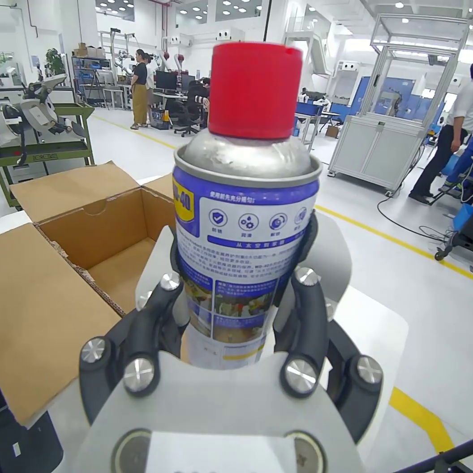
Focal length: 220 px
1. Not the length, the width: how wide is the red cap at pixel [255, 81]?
1.2in
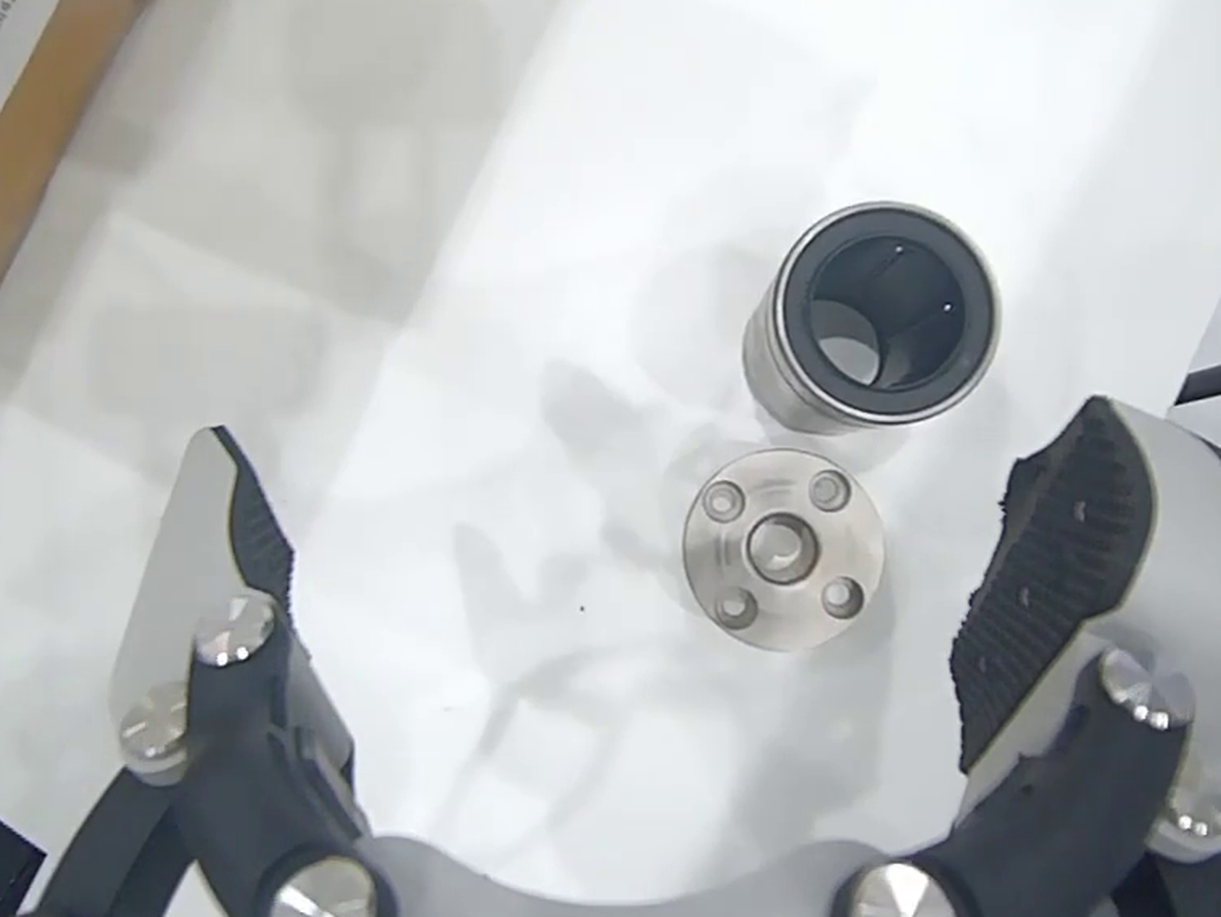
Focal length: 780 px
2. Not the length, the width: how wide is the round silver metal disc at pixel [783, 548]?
2.2in
